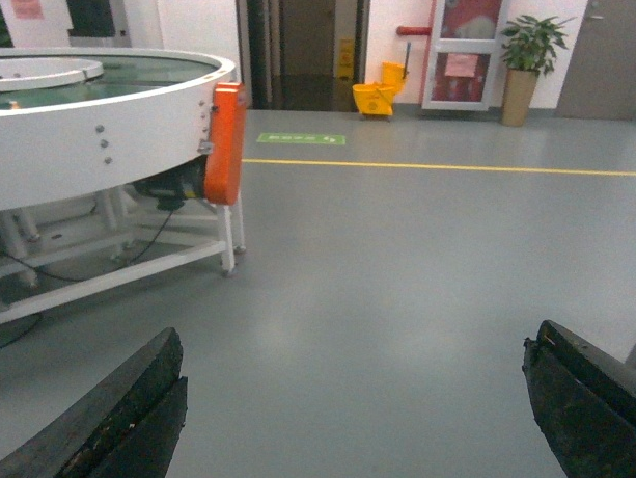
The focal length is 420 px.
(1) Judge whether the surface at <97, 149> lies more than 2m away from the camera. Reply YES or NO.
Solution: NO
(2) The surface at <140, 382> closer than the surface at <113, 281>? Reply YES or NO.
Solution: YES
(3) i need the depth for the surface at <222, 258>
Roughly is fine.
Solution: 1.8m, roughly.
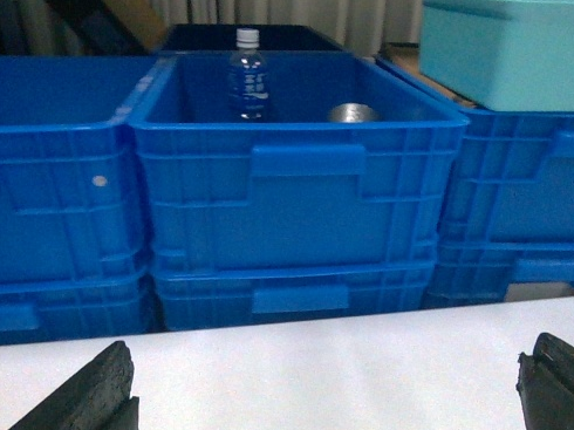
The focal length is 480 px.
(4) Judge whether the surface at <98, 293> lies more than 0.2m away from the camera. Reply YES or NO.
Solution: YES
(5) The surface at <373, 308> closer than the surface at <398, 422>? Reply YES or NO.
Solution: NO
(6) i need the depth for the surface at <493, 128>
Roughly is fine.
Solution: 0.5m, roughly.
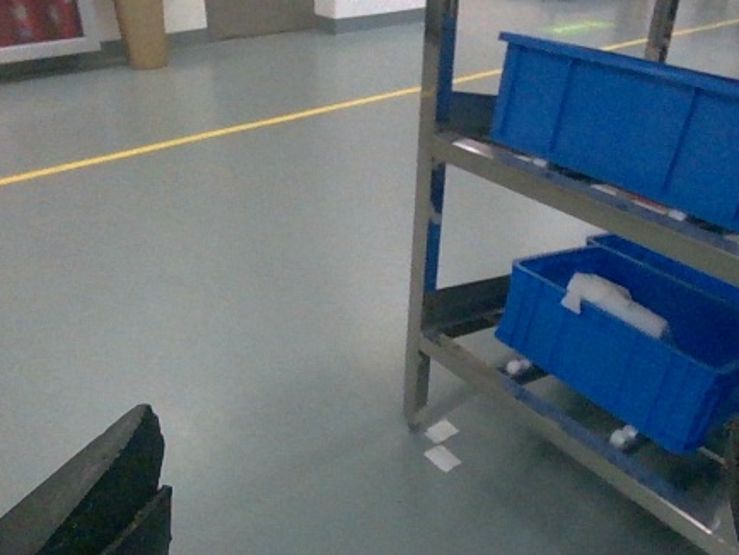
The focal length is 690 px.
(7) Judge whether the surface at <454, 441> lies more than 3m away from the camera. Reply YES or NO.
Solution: NO
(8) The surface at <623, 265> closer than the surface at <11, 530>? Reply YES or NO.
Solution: NO
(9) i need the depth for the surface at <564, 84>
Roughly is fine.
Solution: 1.0m, roughly.
